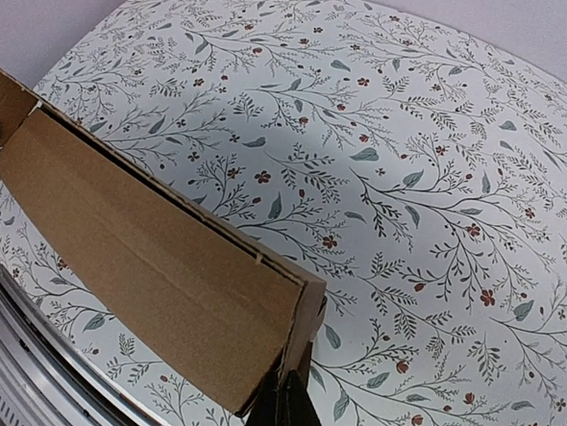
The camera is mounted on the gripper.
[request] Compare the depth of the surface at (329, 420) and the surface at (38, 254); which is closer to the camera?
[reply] The surface at (329, 420).
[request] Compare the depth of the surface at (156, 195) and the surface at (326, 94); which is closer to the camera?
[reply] The surface at (156, 195).
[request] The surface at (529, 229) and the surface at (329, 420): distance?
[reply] 14.8 inches.
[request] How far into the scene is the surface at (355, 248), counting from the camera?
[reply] 12.7 inches.
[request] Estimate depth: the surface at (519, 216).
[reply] 12.6 inches.
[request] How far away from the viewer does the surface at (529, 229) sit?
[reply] 12.3 inches.
